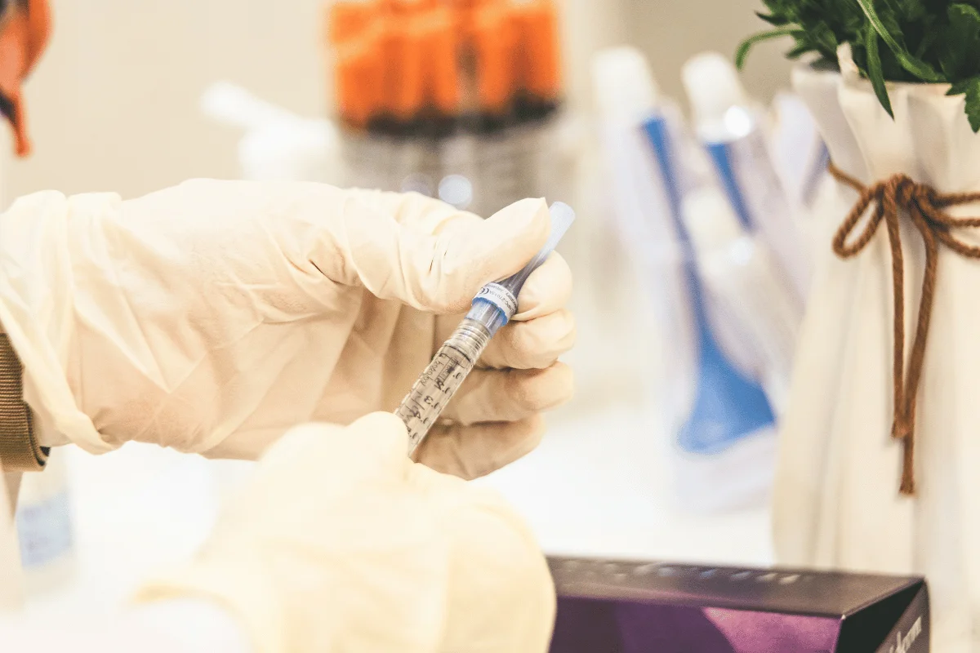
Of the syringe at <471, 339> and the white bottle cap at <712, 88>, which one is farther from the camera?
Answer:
The white bottle cap is more distant.
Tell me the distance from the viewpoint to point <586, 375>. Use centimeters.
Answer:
That's 65.5 cm.
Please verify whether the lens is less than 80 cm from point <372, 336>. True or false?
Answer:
true
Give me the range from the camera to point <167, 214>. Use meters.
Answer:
Roughly 0.399 m from the viewpoint.
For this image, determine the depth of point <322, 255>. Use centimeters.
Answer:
Somewhere near 39.6 cm.
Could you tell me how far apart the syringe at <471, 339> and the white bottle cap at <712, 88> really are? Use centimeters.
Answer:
Straight line: 19.9 cm.
